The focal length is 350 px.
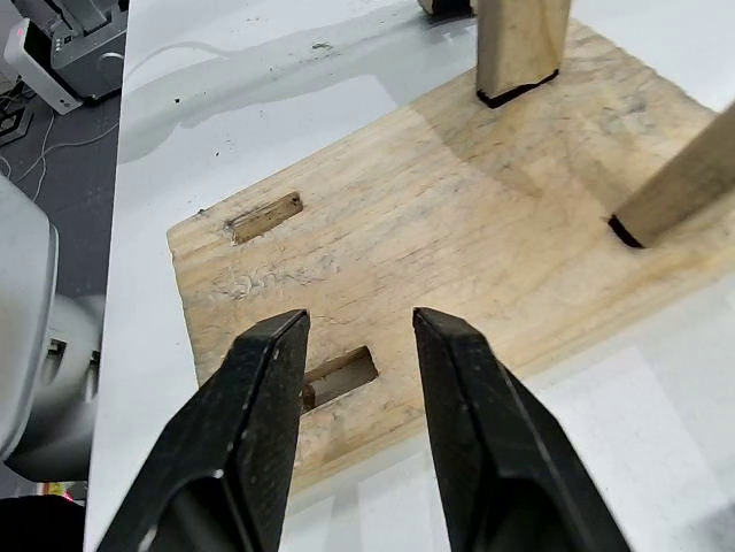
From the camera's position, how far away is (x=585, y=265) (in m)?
0.13

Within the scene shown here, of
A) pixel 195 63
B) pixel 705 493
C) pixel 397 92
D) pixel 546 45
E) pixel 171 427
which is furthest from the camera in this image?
pixel 195 63

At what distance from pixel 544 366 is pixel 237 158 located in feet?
0.75

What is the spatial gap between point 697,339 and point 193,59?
399mm

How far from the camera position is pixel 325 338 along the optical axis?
0.468 ft

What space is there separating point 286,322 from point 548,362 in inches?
3.91

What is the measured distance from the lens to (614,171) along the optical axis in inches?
5.47

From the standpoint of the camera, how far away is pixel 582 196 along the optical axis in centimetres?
13.9

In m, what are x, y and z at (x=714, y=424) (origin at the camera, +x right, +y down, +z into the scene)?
(0.118, 0.043, 0.116)

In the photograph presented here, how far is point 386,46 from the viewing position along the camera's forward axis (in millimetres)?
245

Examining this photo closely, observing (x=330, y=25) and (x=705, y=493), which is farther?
(x=330, y=25)

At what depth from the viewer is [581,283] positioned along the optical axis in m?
0.13

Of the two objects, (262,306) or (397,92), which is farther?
(397,92)

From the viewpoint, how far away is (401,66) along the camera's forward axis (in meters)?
0.23

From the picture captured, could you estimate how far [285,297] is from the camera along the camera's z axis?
0.514ft

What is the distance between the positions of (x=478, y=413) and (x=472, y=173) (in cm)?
12.9

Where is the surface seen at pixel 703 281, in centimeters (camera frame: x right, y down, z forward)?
(12.4, -0.6, 12.6)

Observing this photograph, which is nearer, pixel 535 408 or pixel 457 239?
pixel 535 408

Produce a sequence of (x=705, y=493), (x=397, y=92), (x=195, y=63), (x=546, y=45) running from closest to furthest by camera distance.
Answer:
(x=705, y=493), (x=546, y=45), (x=397, y=92), (x=195, y=63)

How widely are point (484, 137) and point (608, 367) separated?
112 millimetres

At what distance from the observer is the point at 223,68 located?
292 mm

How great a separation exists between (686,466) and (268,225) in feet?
0.63

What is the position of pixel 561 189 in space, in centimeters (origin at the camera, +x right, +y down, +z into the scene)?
(8.1, -4.4, 14.3)
